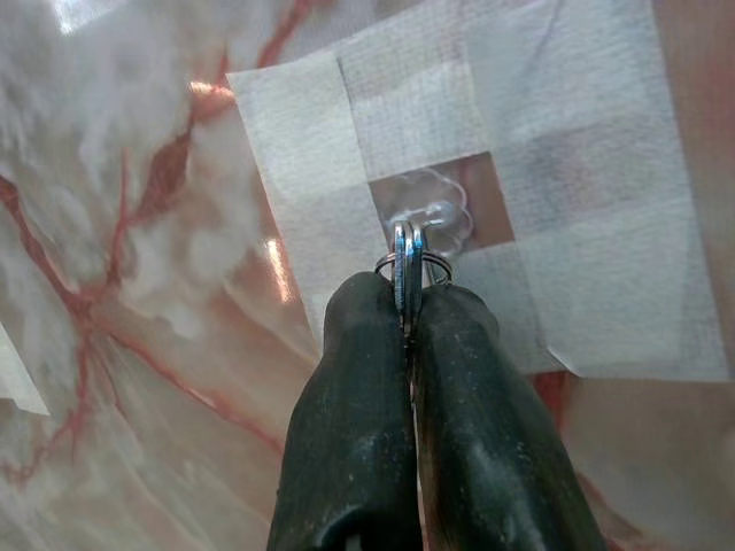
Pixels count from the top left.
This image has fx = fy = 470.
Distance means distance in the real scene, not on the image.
The distance from the spot at pixel x=702, y=494 to the spot at pixel x=597, y=188 is 7.8 cm.
The spot at pixel x=555, y=362 sits 11.5 cm from the camera.
The distance between the camera and the spot at pixel x=702, y=494 comes out to 11.0 cm.
Looking at the spot at pixel x=446, y=70 and the spot at pixel x=36, y=513, the one further back is the spot at pixel x=36, y=513.
